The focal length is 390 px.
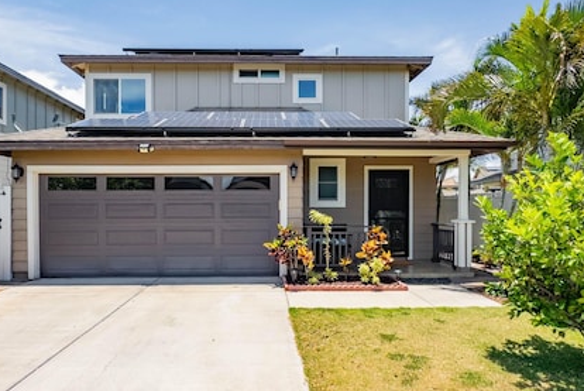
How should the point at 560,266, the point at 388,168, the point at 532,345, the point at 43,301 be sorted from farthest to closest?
the point at 388,168, the point at 43,301, the point at 532,345, the point at 560,266

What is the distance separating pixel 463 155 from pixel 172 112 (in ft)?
24.1

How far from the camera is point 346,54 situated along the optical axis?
36.9ft

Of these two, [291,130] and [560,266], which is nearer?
[560,266]

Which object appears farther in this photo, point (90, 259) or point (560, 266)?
point (90, 259)

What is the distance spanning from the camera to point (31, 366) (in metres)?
3.75

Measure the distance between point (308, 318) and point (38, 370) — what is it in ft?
10.4

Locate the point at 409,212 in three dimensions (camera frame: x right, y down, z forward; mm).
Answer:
(3012, 428, 10154)

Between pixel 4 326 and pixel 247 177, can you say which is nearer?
pixel 4 326

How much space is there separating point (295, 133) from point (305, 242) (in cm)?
220

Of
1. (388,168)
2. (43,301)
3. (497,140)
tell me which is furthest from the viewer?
(388,168)

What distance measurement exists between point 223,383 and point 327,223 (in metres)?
4.19

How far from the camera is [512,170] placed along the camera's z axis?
35.8 ft

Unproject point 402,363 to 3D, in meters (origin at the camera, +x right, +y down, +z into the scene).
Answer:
(1.10, 1.67, 3.94)

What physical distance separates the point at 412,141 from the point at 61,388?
22.0 feet

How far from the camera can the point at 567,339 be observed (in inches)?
186

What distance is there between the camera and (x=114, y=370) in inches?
145

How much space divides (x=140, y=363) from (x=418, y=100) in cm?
1231

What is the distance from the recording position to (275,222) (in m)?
8.01

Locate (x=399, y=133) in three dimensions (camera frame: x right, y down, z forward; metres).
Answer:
(2.25, -1.31, 8.26)

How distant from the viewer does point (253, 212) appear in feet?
26.2

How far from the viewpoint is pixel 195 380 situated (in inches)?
139

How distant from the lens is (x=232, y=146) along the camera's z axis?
7.30 metres
